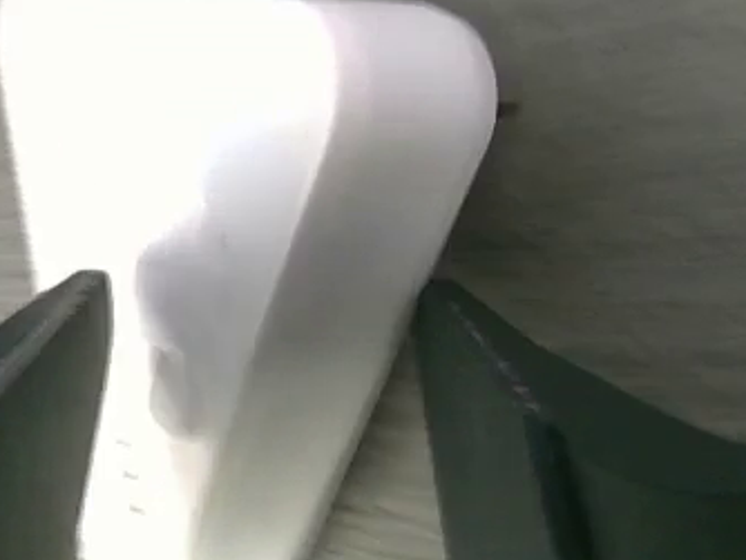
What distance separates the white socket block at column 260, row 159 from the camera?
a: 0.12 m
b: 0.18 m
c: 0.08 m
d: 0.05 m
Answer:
a: 0.12 m
